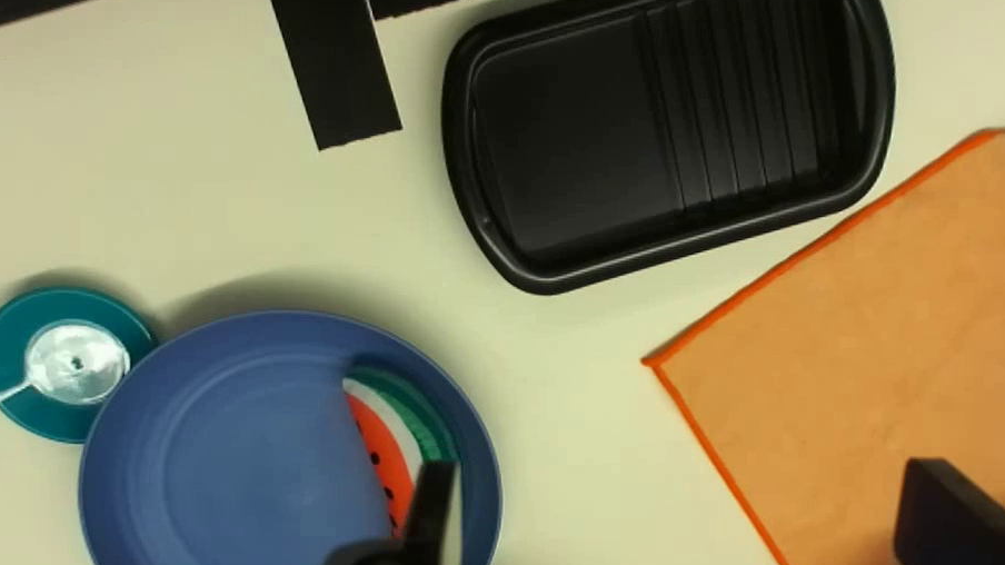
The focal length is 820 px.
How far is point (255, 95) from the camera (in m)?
0.45
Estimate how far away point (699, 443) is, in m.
0.55
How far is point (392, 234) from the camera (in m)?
0.49
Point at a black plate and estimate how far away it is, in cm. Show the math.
Location: (580, 140)
Edge pixels: (448, 177), (892, 49)
Size in pixels = √((892 - 448)² + (177 - 49)²) = 462 px
True size ≈ 25.6 cm
Depth = focal length · true size / size in pixels = 820 · 25.6 / 462 = 45.4 cm
